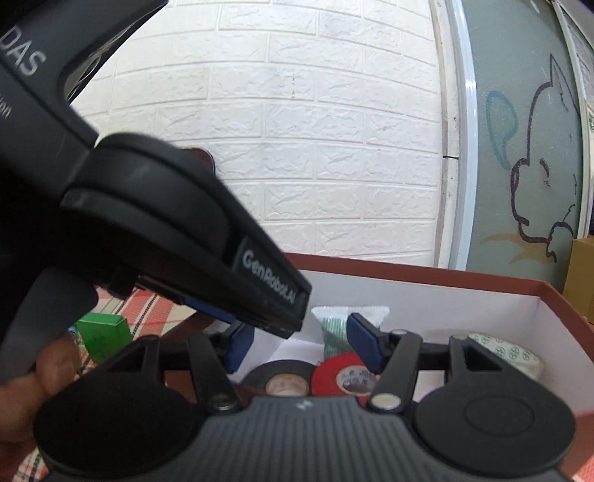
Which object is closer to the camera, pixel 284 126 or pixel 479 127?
pixel 284 126

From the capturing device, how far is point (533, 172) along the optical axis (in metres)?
0.587

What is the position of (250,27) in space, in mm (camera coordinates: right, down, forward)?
(-99, -412, 365)

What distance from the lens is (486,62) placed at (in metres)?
0.461

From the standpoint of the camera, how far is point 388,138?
19.03 inches

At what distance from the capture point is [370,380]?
18.4 centimetres

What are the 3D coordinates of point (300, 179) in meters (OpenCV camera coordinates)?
(-0.007, -0.132, 0.466)

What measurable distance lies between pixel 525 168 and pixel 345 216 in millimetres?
586

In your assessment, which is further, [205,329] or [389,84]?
[389,84]

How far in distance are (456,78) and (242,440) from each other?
0.699m

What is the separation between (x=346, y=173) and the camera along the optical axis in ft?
1.582

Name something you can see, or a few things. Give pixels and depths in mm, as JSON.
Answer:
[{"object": "black tape roll", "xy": [284, 382], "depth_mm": 204}, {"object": "red tape roll", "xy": [347, 378], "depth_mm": 186}]

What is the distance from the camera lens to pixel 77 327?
0.198m

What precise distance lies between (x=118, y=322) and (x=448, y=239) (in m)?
0.613

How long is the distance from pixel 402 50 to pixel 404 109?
0.146m

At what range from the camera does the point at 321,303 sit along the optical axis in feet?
0.873

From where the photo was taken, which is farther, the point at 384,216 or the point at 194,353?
the point at 384,216

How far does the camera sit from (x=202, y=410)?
0.053 meters
